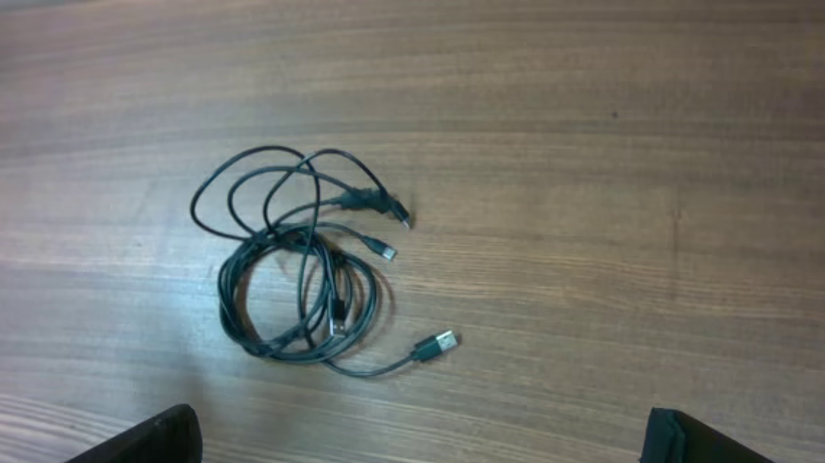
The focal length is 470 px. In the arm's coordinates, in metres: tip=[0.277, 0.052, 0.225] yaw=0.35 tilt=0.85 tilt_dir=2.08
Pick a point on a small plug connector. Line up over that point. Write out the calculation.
Small plug connector: at (436, 345)
Where the gripper would land: (495, 453)
Gap right in the image ≈ -0.038 m
Gap up in the image ≈ 0.073 m
Image right, in the arm's axes = (cos(yaw), sin(yaw)) = (cos(0.35), sin(0.35)) = (0.939, 0.343)
Image up, in the arm's axes = (-sin(yaw), cos(yaw)) = (-0.343, 0.939)
Move = gap right × image right + gap up × image up = -0.038 × (0.939, 0.343) + 0.073 × (-0.343, 0.939) = (-0.061, 0.056) m
New position = tip + move = (0.277, 0.052) + (-0.061, 0.056) = (0.216, 0.108) m
Length of the move = √((-0.061)² + 0.056²) = 0.083 m
Lined up before moving (within 0.02 m)? 0.083 ≥ 0.02, so no
